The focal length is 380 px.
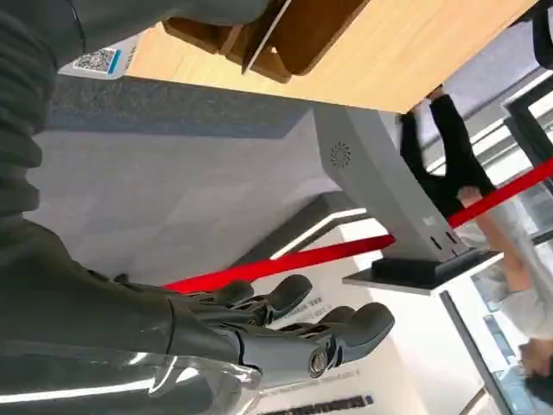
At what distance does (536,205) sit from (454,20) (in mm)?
3574

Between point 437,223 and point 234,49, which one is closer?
point 234,49

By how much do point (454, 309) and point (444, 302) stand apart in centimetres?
13.9

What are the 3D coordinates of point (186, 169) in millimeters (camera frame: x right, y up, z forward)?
(-507, 216, 2131)

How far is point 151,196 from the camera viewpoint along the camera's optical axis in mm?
2274

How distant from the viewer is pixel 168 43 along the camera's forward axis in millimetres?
300

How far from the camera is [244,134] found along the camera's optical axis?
2009mm

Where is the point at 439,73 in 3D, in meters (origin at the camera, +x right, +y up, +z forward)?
(0.229, 0.188, 0.517)

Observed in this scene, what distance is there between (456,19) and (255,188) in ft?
7.77

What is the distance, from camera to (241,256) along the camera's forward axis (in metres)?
4.51

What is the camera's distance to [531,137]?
287.4 centimetres

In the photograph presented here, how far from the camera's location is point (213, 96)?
5.338 ft

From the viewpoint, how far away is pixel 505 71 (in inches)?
98.13

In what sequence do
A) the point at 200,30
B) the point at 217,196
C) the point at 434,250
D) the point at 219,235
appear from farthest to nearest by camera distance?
the point at 219,235, the point at 217,196, the point at 434,250, the point at 200,30

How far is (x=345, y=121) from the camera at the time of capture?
1.29 m

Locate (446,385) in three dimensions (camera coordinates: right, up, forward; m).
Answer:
(1.396, -1.462, 2.990)

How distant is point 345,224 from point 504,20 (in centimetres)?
304.6

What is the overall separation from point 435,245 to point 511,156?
3.66 meters

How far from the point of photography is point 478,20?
429mm

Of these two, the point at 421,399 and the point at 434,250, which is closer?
the point at 434,250

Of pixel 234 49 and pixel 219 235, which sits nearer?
pixel 234 49

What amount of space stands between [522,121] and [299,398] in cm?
327.9

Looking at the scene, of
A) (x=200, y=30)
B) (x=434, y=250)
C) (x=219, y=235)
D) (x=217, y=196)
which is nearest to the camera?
(x=200, y=30)
